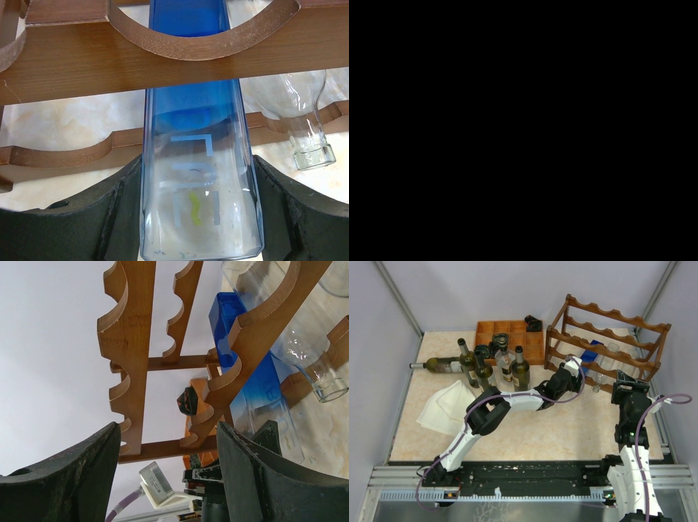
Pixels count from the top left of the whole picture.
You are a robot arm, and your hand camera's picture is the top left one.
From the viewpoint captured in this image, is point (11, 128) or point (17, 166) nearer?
point (17, 166)

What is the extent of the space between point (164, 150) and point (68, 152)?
112mm

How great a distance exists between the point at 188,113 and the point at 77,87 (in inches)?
2.33

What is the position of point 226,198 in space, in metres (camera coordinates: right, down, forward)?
(0.026, 0.034, 0.115)

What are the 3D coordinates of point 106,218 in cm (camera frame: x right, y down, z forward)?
(-2.3, 2.9, 8.1)

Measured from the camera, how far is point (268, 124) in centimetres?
19.2

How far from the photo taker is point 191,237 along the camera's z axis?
11.1cm

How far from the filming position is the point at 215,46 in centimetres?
10.4

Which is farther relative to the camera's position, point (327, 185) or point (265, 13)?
point (327, 185)

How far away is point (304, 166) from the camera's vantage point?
179 millimetres

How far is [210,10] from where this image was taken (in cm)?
17.1

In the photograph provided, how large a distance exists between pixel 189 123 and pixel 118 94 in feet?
0.444

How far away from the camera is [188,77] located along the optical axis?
0.354 ft

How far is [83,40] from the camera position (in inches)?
3.43

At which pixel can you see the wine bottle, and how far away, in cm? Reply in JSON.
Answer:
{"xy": [195, 120], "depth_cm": 13.5}

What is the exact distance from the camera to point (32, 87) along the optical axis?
0.103m

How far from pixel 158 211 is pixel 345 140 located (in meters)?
0.211

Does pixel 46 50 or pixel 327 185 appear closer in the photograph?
pixel 46 50
